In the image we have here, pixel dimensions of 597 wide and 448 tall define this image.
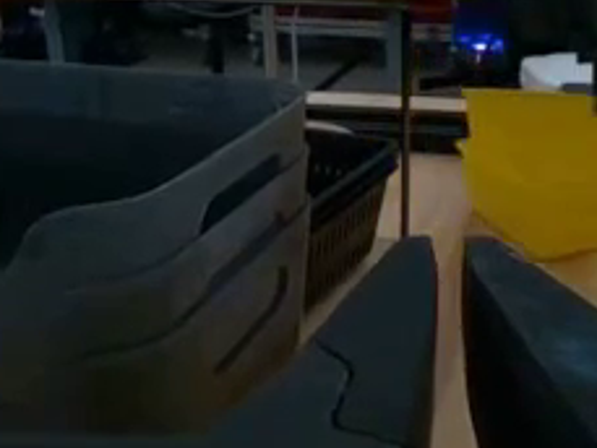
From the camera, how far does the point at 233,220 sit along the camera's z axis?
286 mm

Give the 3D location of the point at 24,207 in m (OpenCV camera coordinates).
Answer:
(-0.136, -0.010, 0.442)

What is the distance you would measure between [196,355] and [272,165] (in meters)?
0.073

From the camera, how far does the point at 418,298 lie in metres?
0.086

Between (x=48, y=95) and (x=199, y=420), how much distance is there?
7.80 inches

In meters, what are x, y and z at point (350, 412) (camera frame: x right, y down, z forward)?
(0.004, 0.014, 0.064)

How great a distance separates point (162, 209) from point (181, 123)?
13.6 centimetres

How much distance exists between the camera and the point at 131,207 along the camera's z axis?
0.794 ft

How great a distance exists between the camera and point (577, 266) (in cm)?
56.9

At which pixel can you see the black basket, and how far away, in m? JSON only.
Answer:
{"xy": [348, 194], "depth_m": 0.441}

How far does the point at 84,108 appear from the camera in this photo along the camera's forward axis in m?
0.406

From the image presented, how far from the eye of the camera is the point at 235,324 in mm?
300

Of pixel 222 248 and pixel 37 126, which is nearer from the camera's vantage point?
pixel 222 248

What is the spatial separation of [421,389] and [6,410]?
0.795 feet

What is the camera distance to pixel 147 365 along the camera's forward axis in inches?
10.50

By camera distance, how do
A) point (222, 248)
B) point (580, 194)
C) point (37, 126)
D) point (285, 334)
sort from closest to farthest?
point (222, 248)
point (285, 334)
point (37, 126)
point (580, 194)

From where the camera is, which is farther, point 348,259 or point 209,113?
point 348,259

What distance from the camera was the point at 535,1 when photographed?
1.580ft
